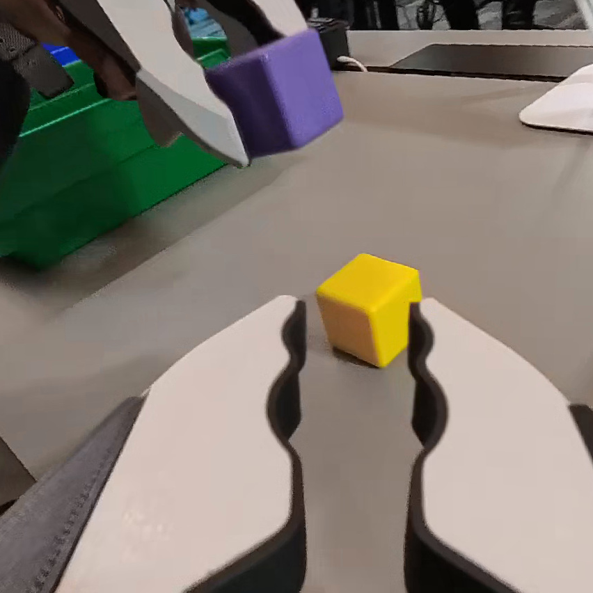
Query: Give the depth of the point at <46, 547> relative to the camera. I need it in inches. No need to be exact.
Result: ~3in
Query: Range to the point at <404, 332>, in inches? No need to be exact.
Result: ~12in
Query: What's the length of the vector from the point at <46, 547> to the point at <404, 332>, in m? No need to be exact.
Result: ~0.24m
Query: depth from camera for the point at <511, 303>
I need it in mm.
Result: ~311mm
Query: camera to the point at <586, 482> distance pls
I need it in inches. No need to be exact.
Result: ~3in
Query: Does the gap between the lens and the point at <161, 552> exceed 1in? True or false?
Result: True
